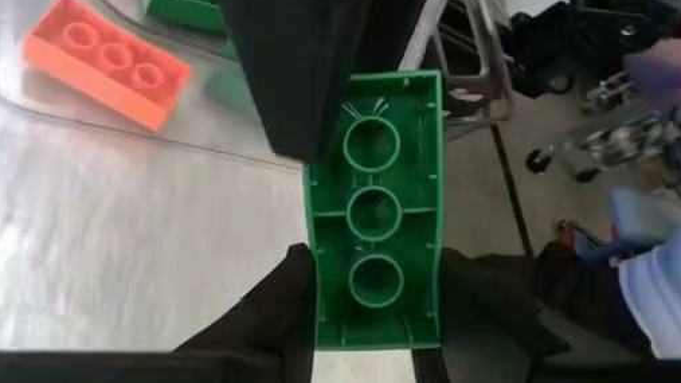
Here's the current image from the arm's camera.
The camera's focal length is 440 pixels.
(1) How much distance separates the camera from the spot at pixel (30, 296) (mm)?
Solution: 166 millimeters
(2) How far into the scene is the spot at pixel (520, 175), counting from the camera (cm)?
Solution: 206.4 centimeters
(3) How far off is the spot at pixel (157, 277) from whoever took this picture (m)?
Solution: 0.198 meters
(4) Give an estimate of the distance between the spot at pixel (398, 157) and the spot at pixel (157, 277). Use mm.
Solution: 144 millimeters
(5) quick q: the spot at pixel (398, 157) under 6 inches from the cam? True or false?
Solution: true
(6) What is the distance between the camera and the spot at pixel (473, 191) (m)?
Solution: 1.841 meters
